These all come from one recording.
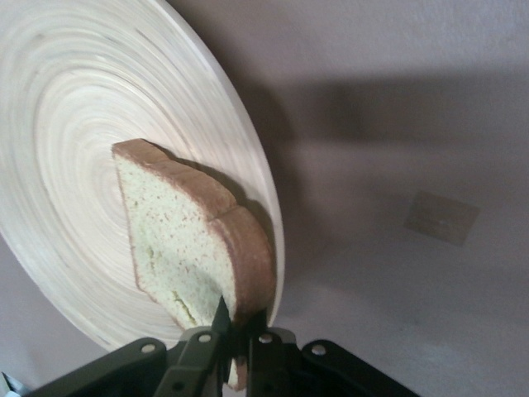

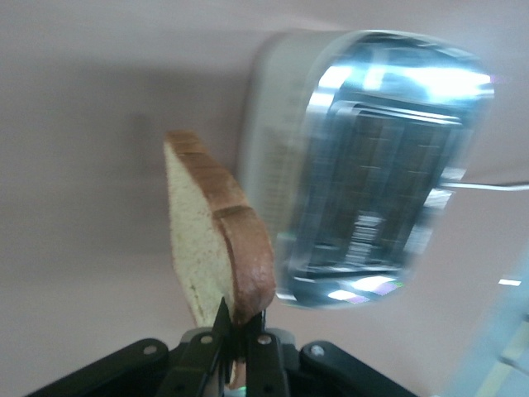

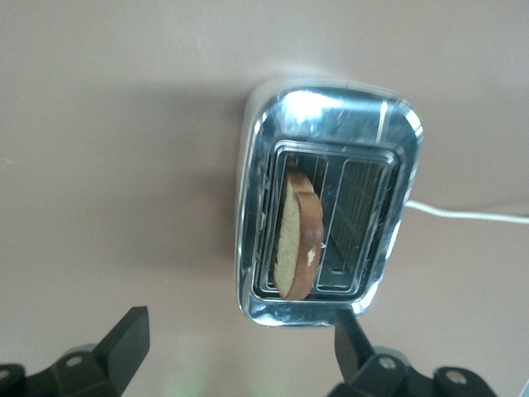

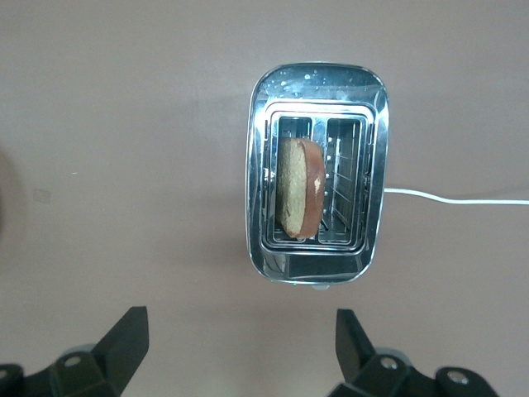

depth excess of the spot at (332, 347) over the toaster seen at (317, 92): 10.2 inches
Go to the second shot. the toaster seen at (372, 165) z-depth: 10.5 inches
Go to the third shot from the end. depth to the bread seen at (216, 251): 5.7 inches
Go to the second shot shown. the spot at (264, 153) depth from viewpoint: 12.8 inches
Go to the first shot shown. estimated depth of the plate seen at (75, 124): 9.2 inches
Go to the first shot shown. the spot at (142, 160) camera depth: 7.3 inches
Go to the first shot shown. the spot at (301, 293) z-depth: 8.6 inches
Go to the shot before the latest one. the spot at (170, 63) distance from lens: 15.8 inches
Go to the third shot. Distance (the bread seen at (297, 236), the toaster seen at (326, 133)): 3.5 inches
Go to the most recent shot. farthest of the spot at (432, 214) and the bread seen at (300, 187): the spot at (432, 214)
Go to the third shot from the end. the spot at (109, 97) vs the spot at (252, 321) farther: the spot at (109, 97)
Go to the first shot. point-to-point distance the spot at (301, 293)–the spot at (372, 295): 1.9 inches
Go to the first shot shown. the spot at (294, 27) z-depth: 6.2 inches
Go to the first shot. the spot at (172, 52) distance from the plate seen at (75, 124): 5.0 inches
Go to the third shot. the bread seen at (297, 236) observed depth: 10.2 inches
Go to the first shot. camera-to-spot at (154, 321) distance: 10.6 inches
